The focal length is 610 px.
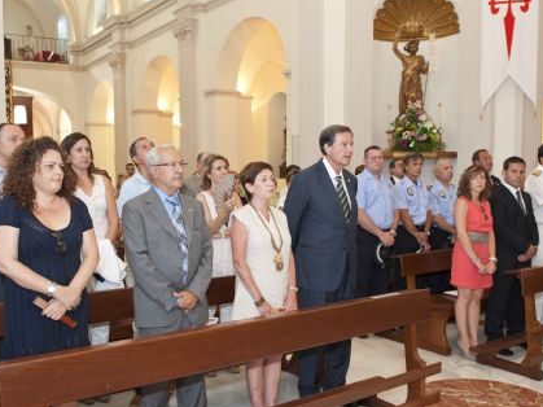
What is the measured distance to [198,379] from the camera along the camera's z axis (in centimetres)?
322

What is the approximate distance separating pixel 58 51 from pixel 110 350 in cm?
2346

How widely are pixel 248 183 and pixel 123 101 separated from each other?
13.9 m

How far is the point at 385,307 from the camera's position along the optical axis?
343 cm

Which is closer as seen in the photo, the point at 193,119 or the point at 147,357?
the point at 147,357

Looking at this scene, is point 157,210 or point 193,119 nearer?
point 157,210

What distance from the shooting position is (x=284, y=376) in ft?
15.2

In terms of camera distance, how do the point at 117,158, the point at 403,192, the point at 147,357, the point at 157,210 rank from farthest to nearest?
the point at 117,158, the point at 403,192, the point at 157,210, the point at 147,357

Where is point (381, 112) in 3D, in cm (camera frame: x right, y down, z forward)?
(177, -148, 1003)

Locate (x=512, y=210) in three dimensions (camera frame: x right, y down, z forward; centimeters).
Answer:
(202, 6, 526)

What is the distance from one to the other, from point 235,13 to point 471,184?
26.1 feet

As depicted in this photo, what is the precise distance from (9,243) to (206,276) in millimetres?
1029

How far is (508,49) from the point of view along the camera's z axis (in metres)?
8.69

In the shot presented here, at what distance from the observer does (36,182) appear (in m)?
2.71

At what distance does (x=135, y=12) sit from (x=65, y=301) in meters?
14.2

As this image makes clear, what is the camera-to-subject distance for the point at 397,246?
657 cm

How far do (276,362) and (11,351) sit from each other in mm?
1551

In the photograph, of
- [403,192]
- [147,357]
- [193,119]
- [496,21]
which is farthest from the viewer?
[193,119]

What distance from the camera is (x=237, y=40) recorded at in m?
12.1

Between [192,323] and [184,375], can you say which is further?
[192,323]

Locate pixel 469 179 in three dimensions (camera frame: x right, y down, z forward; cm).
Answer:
(158, -19, 497)

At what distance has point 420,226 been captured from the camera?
6.78 m

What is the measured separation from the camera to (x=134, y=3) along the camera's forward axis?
16057 millimetres
